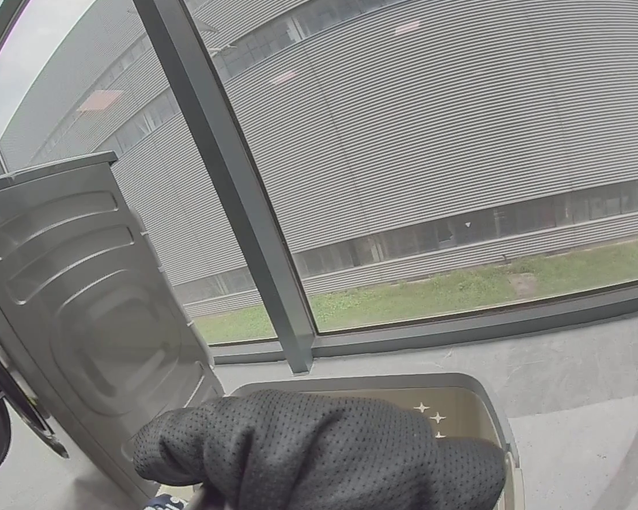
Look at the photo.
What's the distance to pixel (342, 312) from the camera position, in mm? Around 1051mm
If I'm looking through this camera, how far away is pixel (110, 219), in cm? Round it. Around 53cm
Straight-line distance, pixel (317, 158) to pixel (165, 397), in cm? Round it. Around 76cm
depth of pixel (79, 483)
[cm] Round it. Around 60cm
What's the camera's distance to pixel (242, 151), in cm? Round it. Around 87cm
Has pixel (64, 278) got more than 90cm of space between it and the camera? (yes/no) No
